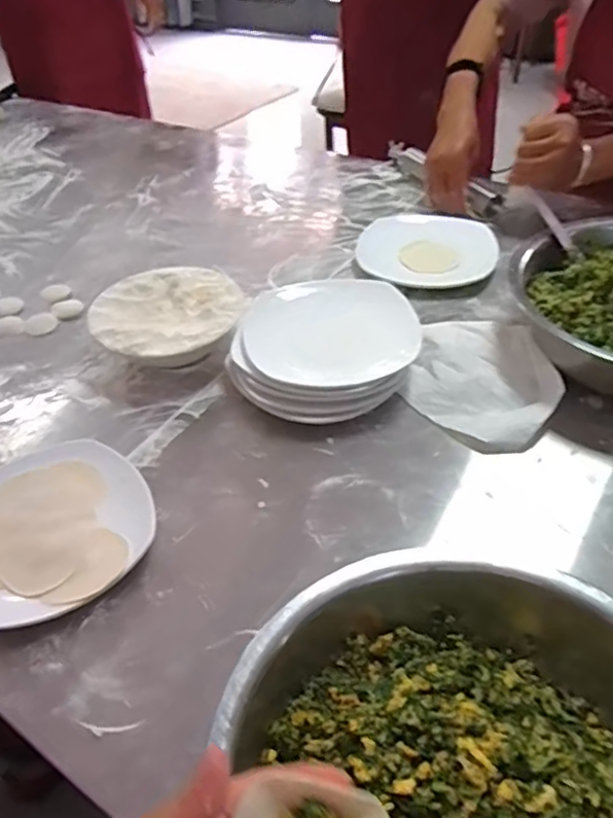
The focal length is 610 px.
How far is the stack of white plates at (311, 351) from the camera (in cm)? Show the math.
Edges: (229, 348), (421, 348)
Physical size ≈ 20.3 cm
Apparent size = 421 − 229 = 192 px
Distance from the camera = focal length × physical size ÷ apparent size = 610 × 20.3 ÷ 192 = 64.5 cm
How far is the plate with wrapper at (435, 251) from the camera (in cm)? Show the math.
Edges: (355, 248), (499, 256)
Physical size ≈ 19.8 cm
Apparent size = √((499 − 355)² + (256 − 248)²) = 144 px
Distance from the camera = focal length × physical size ÷ apparent size = 610 × 19.8 ÷ 144 = 83.9 cm
